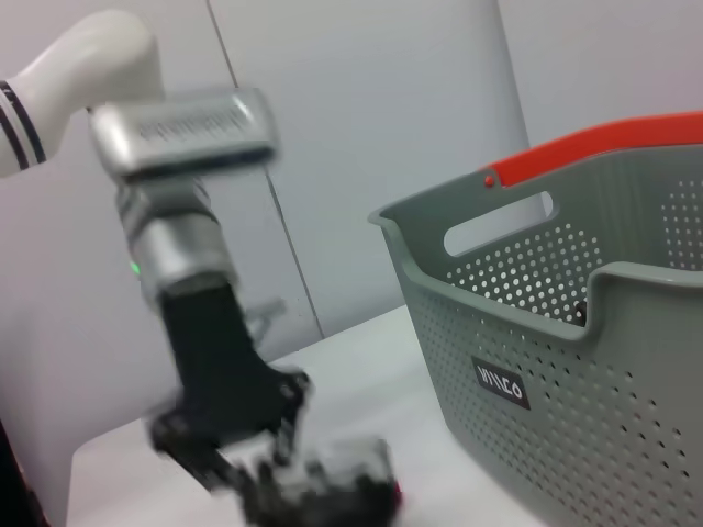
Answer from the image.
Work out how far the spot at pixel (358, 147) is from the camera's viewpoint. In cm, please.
87.6 cm.
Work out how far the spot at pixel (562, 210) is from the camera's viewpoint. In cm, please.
60.1 cm.
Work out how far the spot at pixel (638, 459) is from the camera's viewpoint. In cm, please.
30.4 cm.
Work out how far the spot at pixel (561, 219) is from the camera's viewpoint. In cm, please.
60.3 cm.
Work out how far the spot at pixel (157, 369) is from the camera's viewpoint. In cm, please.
84.4 cm.
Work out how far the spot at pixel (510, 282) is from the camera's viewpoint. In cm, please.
59.6 cm.
